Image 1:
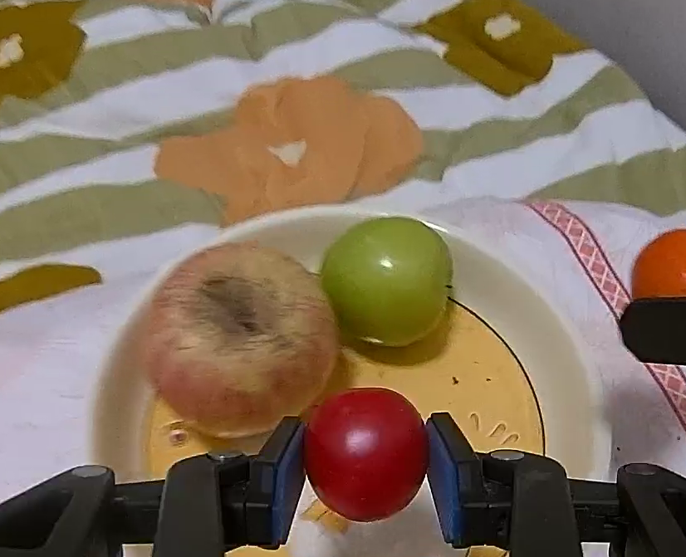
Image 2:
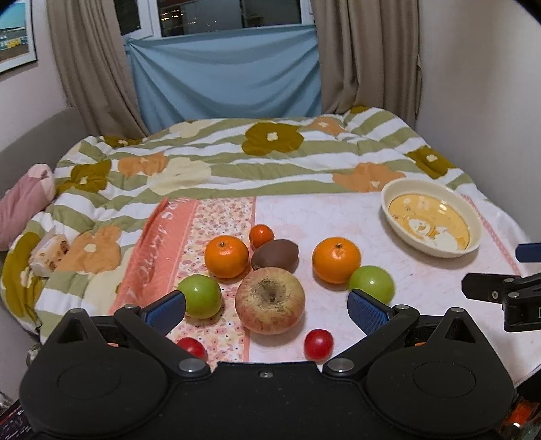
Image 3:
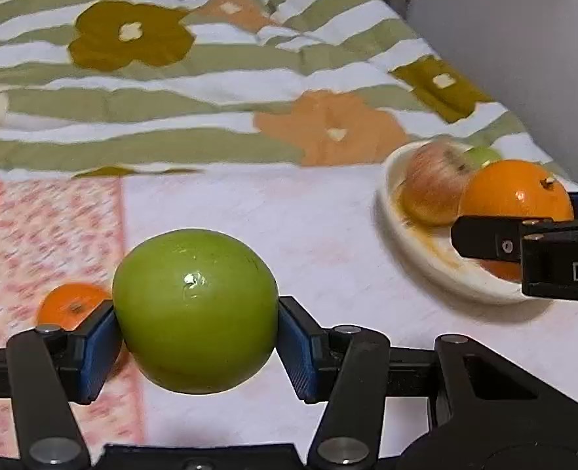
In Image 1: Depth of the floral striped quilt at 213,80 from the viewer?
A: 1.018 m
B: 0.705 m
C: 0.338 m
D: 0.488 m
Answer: B
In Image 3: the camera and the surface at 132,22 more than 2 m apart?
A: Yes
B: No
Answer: B
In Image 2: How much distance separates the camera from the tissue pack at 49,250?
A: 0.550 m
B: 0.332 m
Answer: A
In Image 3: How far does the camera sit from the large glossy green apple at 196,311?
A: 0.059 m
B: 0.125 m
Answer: B
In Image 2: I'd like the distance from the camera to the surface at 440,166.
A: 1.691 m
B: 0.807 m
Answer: B
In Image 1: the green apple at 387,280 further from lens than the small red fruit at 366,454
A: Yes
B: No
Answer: A
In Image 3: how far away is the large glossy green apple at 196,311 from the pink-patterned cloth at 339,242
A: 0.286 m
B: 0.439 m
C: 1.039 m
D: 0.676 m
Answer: A
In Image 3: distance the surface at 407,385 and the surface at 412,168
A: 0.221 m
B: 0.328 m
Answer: B
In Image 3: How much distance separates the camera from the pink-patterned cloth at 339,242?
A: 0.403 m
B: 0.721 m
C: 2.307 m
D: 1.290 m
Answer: A
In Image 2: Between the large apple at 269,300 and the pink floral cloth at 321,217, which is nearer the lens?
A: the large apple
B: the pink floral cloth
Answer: A
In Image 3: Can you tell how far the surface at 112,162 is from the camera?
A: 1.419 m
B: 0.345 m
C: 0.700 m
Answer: C
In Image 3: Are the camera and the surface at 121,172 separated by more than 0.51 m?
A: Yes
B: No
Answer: A
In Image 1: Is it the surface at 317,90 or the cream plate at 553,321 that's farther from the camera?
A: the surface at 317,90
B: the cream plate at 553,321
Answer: A
